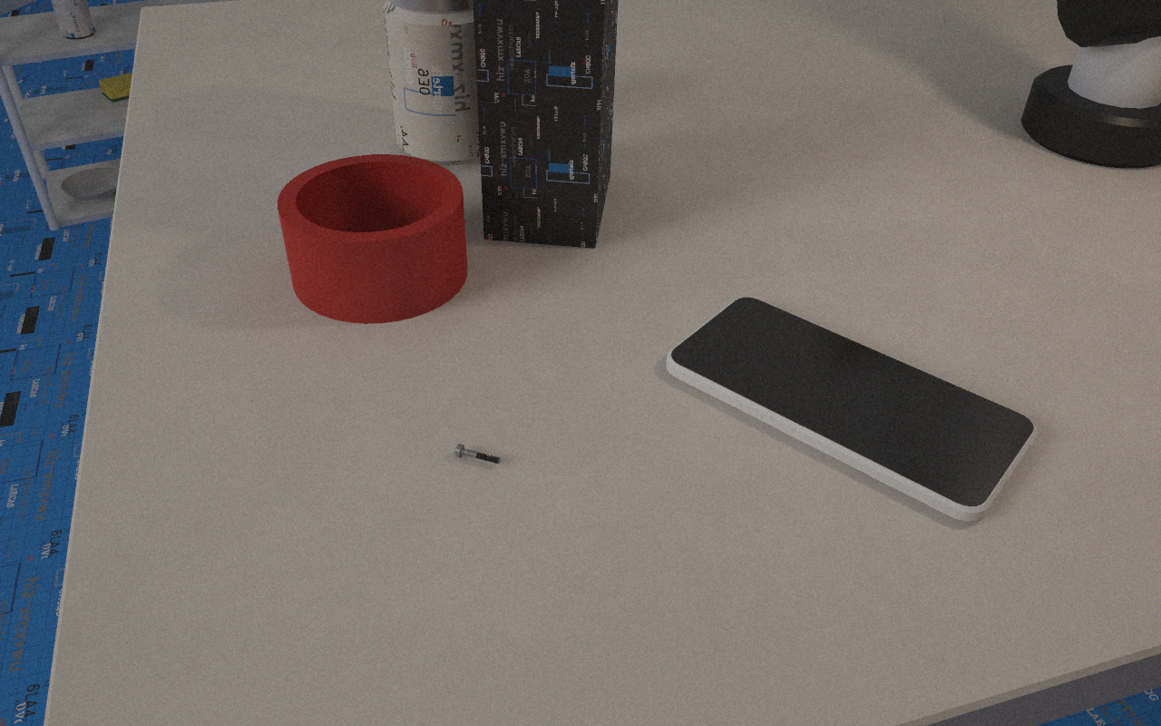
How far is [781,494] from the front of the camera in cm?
39.6

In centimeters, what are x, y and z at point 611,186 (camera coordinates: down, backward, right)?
(-11.2, -60.6, 2.0)

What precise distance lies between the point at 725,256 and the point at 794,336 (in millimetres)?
90

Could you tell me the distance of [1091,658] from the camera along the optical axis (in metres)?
0.336

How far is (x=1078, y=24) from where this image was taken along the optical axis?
2.057 ft

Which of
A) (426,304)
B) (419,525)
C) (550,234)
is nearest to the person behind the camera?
(419,525)

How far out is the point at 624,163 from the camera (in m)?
0.631

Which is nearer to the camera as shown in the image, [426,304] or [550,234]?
[426,304]

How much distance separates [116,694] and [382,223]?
0.299 metres

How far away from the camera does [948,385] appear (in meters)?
0.442

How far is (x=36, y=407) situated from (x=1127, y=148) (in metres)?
1.672

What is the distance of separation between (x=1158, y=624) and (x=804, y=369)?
173 millimetres

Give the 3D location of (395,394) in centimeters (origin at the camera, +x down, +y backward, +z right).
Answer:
(1.4, -44.0, -8.6)

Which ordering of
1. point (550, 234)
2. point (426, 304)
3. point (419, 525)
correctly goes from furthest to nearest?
point (550, 234) → point (426, 304) → point (419, 525)

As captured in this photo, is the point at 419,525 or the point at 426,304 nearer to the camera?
the point at 419,525

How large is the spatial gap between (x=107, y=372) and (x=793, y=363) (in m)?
0.324

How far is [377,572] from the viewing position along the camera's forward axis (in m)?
0.359

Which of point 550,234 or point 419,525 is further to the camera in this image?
point 550,234

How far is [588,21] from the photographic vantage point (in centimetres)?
46.6

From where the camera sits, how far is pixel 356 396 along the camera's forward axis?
1.440 ft

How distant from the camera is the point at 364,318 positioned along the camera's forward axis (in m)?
0.481

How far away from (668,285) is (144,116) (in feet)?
1.346

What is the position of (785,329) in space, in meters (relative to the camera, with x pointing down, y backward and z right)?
(-0.016, -0.473, 0.102)
